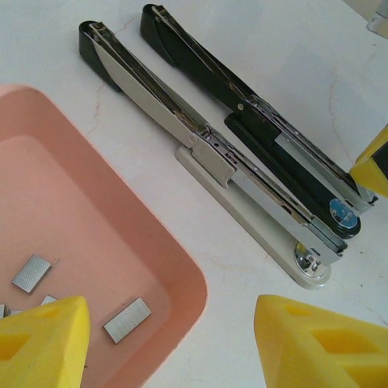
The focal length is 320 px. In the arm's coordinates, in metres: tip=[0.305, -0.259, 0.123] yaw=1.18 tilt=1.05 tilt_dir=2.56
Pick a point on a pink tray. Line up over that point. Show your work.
Pink tray: at (150, 234)
Spot straight below the gripper: (118, 351)
Error right in the picture ≈ 0.011 m
Error up in the picture ≈ 0.060 m
Picture right, in the arm's axes = (cos(yaw), sin(yaw)) = (cos(1.18), sin(1.18)) = (0.381, 0.925)
Picture up, in the arm's axes = (-sin(yaw), cos(yaw)) = (-0.925, 0.381)
Move = error right * picture right + error up * picture up = 0.011 * (0.381, 0.925) + 0.060 * (-0.925, 0.381) = (-0.051, 0.033) m
New position = tip + move = (0.305, -0.259) + (-0.051, 0.033) = (0.254, -0.226) m
Distance to move = sqrt((-0.051)^2 + 0.033^2) = 0.061 m
Lined up before moving (within 0.02 m)? 0.061 >= 0.02, so no
